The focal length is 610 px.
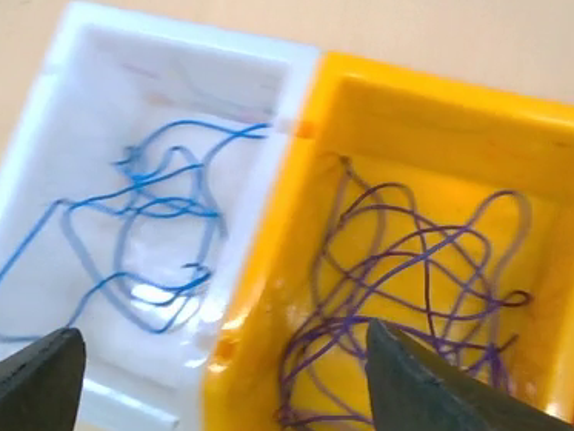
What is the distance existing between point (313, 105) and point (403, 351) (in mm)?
141

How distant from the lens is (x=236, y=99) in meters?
0.302

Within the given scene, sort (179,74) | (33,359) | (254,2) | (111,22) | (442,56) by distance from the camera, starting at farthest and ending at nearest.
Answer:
(254,2) → (442,56) → (179,74) → (111,22) → (33,359)

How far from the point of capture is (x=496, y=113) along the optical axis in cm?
23.1

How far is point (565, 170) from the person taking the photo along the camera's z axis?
0.822 feet

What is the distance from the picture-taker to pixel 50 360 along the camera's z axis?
118mm

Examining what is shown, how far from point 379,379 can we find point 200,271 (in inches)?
7.31

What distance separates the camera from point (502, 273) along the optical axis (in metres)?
0.285

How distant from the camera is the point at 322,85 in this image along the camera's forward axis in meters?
0.244

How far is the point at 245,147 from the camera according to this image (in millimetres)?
324

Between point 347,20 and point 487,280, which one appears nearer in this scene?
point 487,280

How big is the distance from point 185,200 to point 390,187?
0.106m

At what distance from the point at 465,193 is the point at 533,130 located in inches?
2.79

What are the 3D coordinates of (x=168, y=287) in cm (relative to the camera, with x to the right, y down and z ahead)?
(-6.1, 3.7, 31.0)

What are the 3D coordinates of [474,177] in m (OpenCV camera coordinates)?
(0.087, -0.017, 0.291)

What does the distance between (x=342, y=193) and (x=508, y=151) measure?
0.079 meters

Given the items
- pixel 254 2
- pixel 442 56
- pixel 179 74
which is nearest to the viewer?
pixel 179 74

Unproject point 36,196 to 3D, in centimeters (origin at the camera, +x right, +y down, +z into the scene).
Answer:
(-11.4, -0.9, 27.1)

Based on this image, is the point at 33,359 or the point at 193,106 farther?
the point at 193,106

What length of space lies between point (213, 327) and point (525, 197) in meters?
0.161

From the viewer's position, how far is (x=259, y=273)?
228mm

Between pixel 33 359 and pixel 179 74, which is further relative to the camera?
pixel 179 74

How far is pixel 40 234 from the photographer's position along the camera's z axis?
279mm
